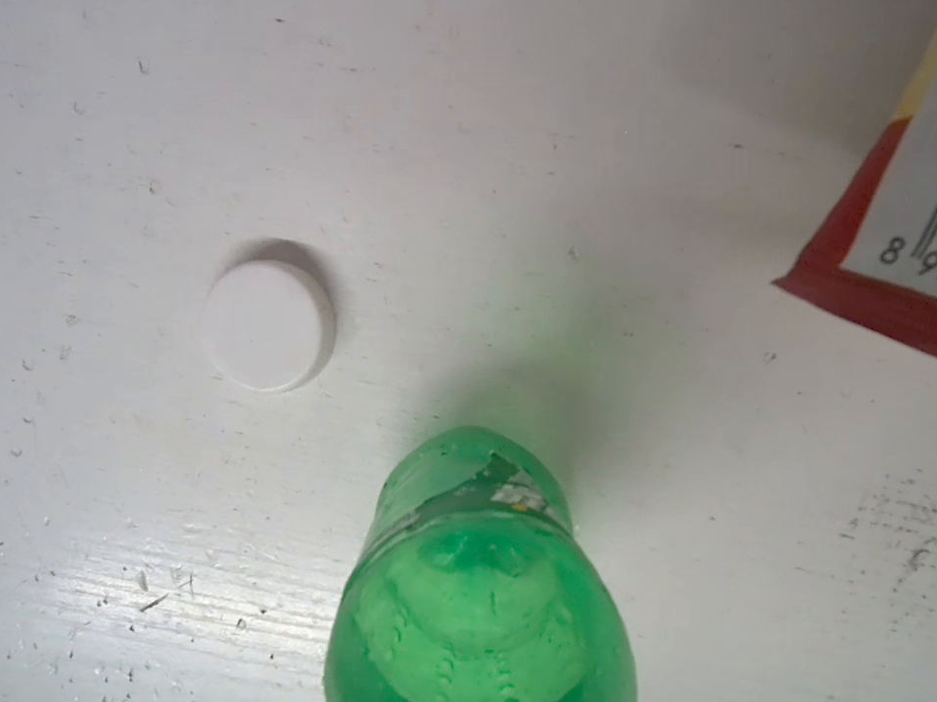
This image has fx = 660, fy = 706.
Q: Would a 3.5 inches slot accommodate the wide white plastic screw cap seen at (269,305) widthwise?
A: yes
